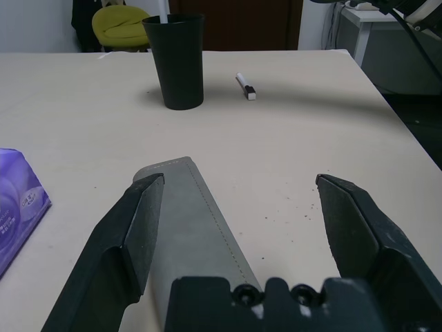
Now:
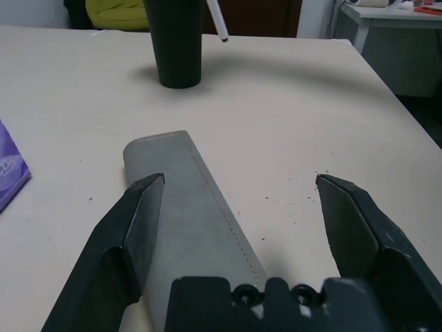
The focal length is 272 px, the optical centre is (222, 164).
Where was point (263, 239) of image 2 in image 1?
[263, 258]
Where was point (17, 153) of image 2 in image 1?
[39, 185]
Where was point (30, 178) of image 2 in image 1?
[50, 205]
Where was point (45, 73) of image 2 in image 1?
[58, 100]
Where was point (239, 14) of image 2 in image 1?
[241, 24]
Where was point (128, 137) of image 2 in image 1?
[136, 161]
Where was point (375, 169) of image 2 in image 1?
[369, 184]
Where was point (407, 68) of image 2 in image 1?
[411, 68]
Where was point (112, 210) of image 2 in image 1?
on the gripper
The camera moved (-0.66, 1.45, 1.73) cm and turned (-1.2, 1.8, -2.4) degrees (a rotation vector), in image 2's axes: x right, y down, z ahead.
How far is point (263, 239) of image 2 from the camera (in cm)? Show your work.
In image 1: (263, 258)
Lens distortion: small
With the camera's turn undone = (263, 258) rotated by (1.2, -1.8, 2.4) degrees = (250, 253)
Shift in y = 253 - 239 = 14 px
Pixels from centre = 253 - 164 = 89 px
Depth = (focal length · move down - pixels from centre · move ahead) / shift = (272 · 1.45 - 89 · 1.73) / 14 = (394.4 - 153.97) / 14 = 240.43 / 14 = 17.2 cm
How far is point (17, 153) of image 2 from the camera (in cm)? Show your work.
In image 1: (39, 185)
Lens distortion: small
With the camera's turn undone = (39, 185) rotated by (1.2, -1.8, 2.4) degrees = (26, 172)
Shift in y = 172 - 153 = 19 px
Pixels from centre = 172 - 164 = 8 px
Depth = (focal length · move down - pixels from centre · move ahead) / shift = (272 · 1.45 - 8 · 1.73) / 19 = (394.4 - 13.84) / 19 = 380.56 / 19 = 20.0 cm
